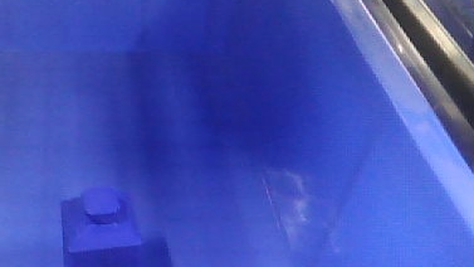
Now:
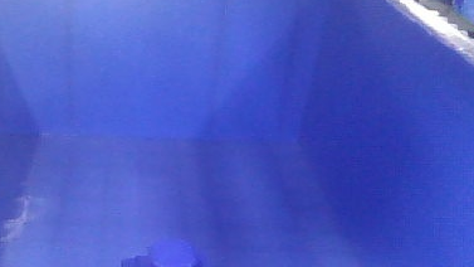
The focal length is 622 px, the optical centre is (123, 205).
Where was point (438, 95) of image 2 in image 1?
[323, 46]
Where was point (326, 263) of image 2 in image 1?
[236, 177]
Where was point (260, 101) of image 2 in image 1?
[188, 16]
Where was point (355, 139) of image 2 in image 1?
[264, 65]
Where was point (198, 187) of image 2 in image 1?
[130, 104]
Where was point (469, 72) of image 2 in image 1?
[345, 34]
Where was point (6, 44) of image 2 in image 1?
out of view
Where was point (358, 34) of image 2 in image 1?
out of view
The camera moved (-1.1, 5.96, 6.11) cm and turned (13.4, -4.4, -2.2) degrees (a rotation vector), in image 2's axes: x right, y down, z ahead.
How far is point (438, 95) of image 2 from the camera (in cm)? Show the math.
Same point in image 1: (323, 46)
Lens distortion: too large to triangulate
Depth by eye ~ 35.1 cm
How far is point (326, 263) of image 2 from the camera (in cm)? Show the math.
Same point in image 1: (236, 177)
Lens distortion: small
With the camera's turn undone = (236, 177) rotated by (-13.4, 4.4, 2.2) degrees = (287, 330)
Disparity in y = 330 - 263 = 67 px
Pixels from centre = 330 - 205 = 125 px
Depth = (focal length * move down - pixels from centre * move ahead) / disparity = (622 * 5.96 - 125 * 6.11) / 67 = (3707.12 - 763.75) / 67 = 2943.37 / 67 = 43.9 cm
